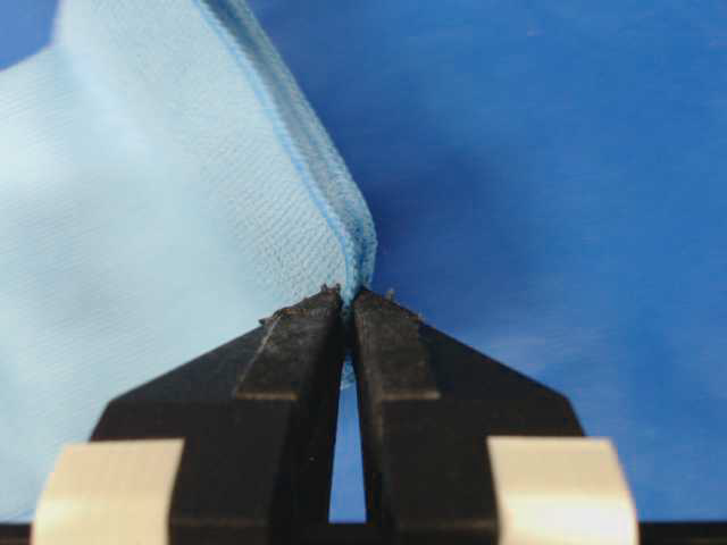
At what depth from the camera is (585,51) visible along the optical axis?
25.7 cm

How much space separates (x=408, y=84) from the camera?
250 millimetres

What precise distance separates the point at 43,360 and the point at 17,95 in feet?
0.27

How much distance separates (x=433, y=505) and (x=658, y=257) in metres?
0.20

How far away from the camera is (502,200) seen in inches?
9.59

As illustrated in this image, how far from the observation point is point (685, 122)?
0.25 meters

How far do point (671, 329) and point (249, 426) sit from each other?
7.70 inches

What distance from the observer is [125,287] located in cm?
22.0

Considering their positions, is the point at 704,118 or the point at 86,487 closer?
the point at 86,487

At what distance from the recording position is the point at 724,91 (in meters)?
0.26

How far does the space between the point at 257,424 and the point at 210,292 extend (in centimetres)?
14.4

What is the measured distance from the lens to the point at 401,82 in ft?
0.82

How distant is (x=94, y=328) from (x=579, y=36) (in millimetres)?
189

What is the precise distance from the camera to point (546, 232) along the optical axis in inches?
9.55

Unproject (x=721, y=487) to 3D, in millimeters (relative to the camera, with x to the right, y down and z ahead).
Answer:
(112, 63, 228)

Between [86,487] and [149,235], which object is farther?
[149,235]

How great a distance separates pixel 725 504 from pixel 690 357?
4.6cm

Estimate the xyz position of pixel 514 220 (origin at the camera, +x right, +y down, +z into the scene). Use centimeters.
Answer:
(5.1, -2.0, 24.3)

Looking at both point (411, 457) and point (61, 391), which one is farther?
point (61, 391)

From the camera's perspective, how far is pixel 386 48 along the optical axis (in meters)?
0.25

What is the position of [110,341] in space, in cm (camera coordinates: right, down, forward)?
(-7.3, 1.7, 21.8)
